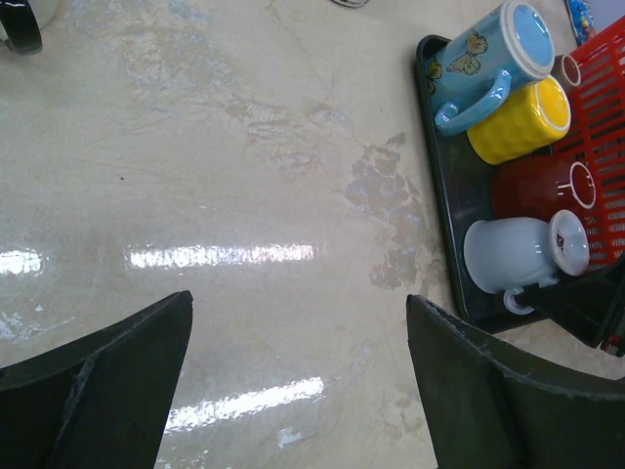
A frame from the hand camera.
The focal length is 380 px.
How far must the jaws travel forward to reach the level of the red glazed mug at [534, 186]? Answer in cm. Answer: 25.6 centimeters
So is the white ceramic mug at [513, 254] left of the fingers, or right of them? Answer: right
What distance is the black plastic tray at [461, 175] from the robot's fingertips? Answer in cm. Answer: 36.7 centimeters
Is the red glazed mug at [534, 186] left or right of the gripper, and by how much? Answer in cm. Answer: right by 26.2 centimeters
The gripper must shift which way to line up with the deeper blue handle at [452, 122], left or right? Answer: right
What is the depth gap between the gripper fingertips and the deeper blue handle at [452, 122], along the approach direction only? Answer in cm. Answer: 26.9 centimeters
